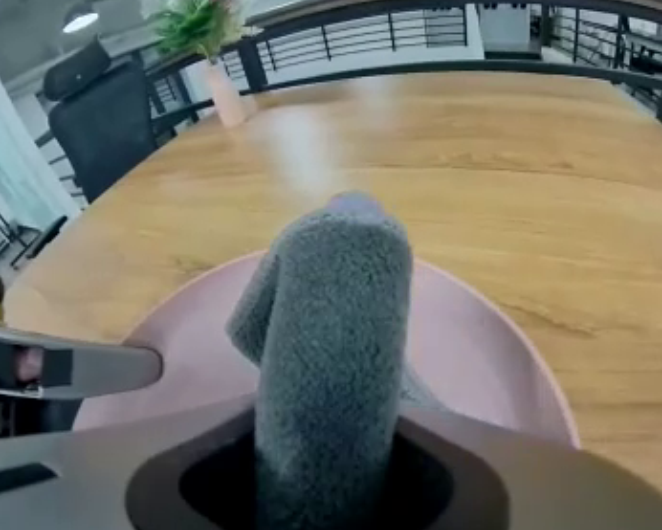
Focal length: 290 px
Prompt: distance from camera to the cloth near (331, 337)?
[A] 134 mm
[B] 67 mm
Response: B

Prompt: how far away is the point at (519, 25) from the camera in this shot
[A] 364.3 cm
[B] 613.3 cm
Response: A

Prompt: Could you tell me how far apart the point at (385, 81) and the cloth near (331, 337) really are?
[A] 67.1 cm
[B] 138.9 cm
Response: A

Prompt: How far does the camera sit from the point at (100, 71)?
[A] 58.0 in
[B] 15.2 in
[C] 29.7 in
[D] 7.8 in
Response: C

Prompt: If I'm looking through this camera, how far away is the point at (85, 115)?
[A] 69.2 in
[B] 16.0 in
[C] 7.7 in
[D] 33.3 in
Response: D

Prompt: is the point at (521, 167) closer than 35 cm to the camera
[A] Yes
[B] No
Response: A

